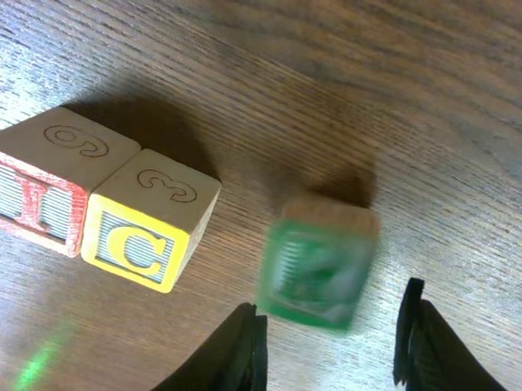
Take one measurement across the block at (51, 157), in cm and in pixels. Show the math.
Real size ≈ 4.1 cm
Endpoints: (15, 234), (72, 113)
Size in pixels = sqrt((72 - 15)^2 + (234 - 113)^2) = 134 px
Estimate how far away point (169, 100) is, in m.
0.112
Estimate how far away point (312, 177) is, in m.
0.121
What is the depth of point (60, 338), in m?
0.192
